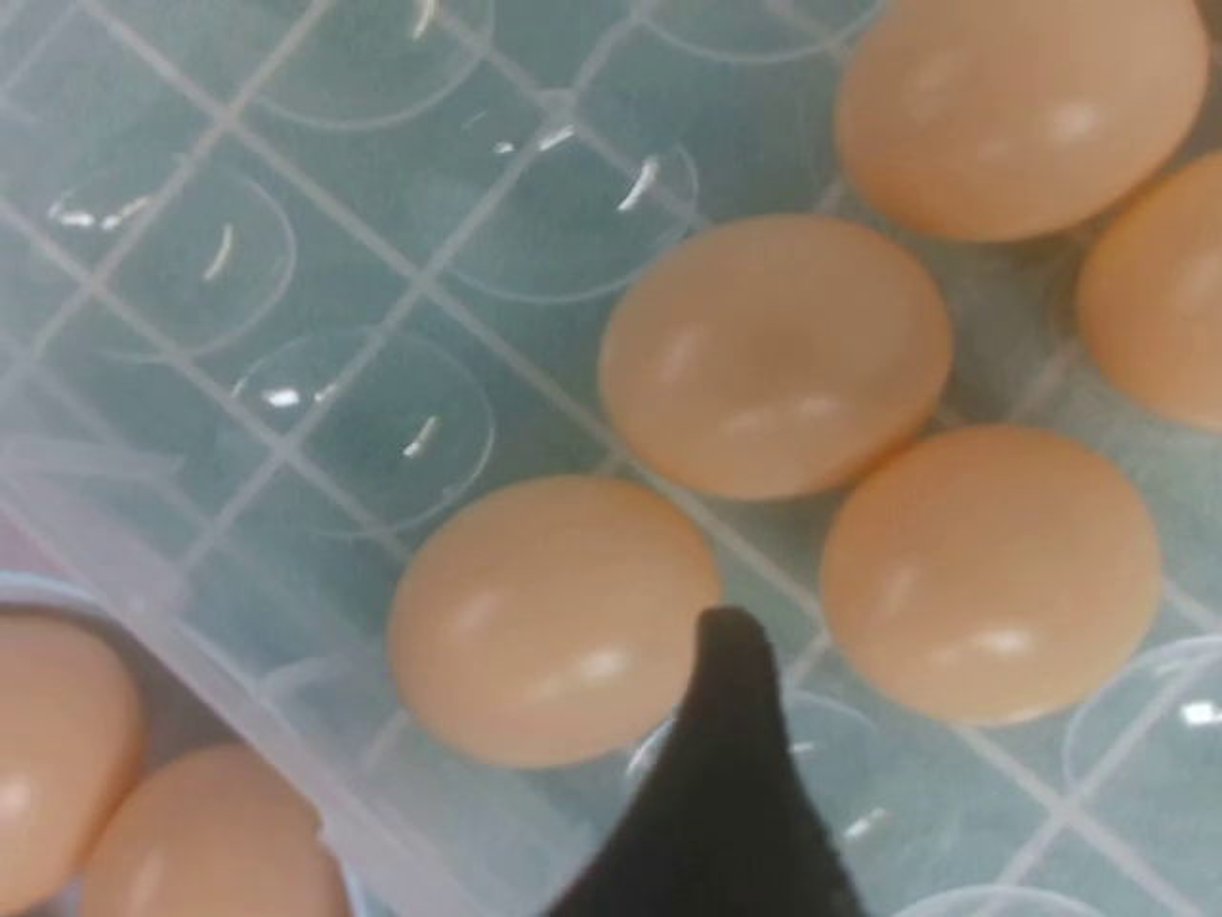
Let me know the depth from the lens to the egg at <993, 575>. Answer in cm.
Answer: 15.9 centimeters
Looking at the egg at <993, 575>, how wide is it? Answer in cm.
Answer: 4.7 centimeters
